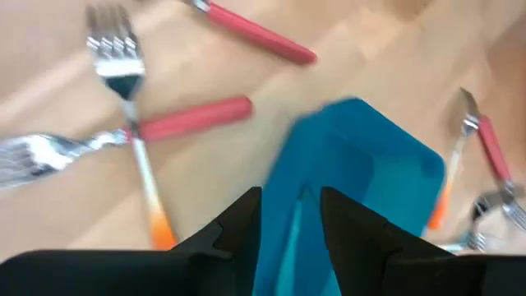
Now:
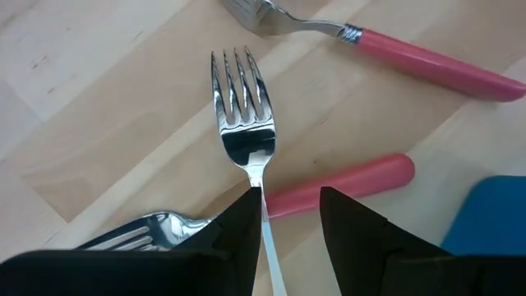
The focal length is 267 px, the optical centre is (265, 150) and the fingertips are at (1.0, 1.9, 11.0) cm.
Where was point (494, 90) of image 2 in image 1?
[302, 57]
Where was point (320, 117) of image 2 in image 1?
[182, 66]
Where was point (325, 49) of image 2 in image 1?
[185, 15]
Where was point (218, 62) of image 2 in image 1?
[93, 13]
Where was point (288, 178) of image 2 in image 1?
[159, 109]
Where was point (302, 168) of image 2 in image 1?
[169, 103]
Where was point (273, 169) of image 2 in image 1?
[146, 102]
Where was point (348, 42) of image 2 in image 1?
[201, 11]
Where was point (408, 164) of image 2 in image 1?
[250, 104]
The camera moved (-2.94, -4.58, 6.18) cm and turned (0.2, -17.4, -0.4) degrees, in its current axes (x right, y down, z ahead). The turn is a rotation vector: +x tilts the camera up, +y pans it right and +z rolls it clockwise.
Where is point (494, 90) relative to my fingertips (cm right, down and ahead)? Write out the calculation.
Same point in image 1: (302, 57)
Lens distortion: small
Corrected for the turn = (302, 57) rotated by (-0.2, 17.4, 0.4) degrees = (392, 50)
Disparity in x = 392 - 494 = -102 px
Pixels from centre = 392 - 265 = 127 px
Depth = (focal length * move right - pixels from centre * move ahead) / disparity = (267 * (-2.94) - 127 * 6.18) / (-102) = (-784.98 - 784.86) / (-102) = -1569.84 / (-102) = 15.4 cm
Right of the camera ~ 13.4 cm
Down from the camera ~ -3.6 cm
Offset = (right, down, depth) - fingertips = (13.4, -3.6, 15.4) - (1.0, 1.9, 11.0) = (12.4, -5.5, 4.4) cm
Between the fingers? no
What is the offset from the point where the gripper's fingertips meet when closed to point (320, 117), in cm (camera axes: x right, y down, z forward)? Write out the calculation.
Same point in image 1: (182, 66)
Lens distortion: small
Corrected for the turn = (182, 66) rotated by (-0.2, 17.4, 0.4) degrees = (266, 70)
Disparity in x = 266 - 320 = -54 px
Pixels from centre = 266 - 265 = 1 px
Depth = (focal length * move right - pixels from centre * move ahead) / disparity = (267 * (-2.94) - 1 * 6.18) / (-54) = (-784.98 - 6.18) / (-54) = -791.16 / (-54) = 14.7 cm
Right of the camera = (x - centre x) * depth / focal length = (320 - 265) * 14.7 / 267 = 3.0 cm
Down from the camera = (y - centre y) * depth / focal length = (117 - 150) * 14.7 / 267 = -1.8 cm
Offset = (right, down, depth) - fingertips = (3.0, -1.8, 14.7) - (1.0, 1.9, 11.0) = (2.0, -3.7, 3.7) cm
Between the fingers? no
